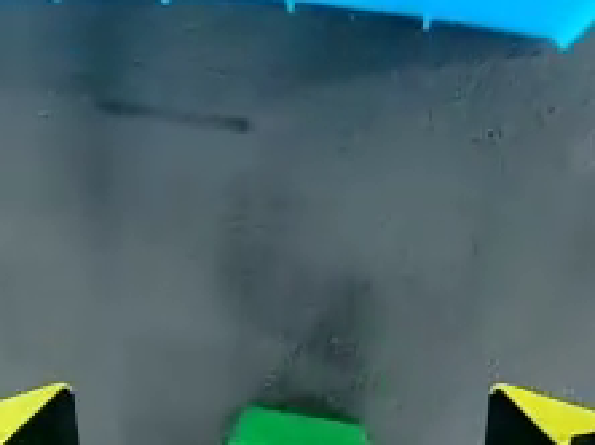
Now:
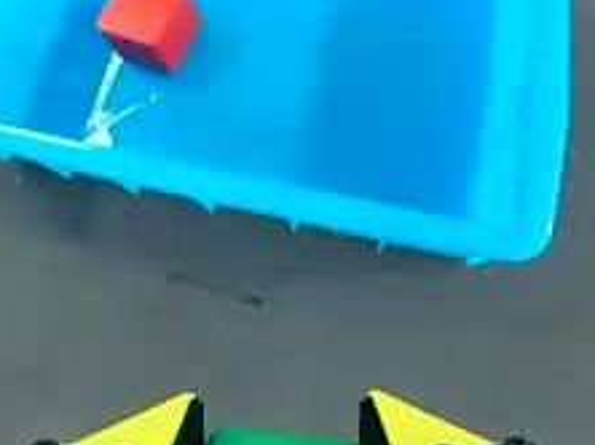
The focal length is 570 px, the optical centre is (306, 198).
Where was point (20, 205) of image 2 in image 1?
out of view
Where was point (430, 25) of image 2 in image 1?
out of view
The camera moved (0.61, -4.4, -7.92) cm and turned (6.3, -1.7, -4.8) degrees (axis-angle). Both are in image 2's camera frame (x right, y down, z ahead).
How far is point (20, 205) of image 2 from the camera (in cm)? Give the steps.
In image 1: out of view, so can't triangulate
Depth by eye ≈ 23.2 cm
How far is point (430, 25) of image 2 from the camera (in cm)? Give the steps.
In image 1: out of view, so can't triangulate
Depth by eye ≈ 23.6 cm
